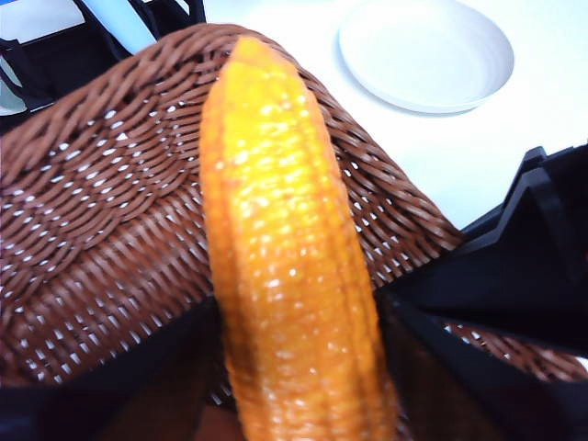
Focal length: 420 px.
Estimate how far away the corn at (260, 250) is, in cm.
14.2
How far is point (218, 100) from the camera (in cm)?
14.0
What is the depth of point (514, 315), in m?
0.161
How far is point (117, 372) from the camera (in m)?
0.096
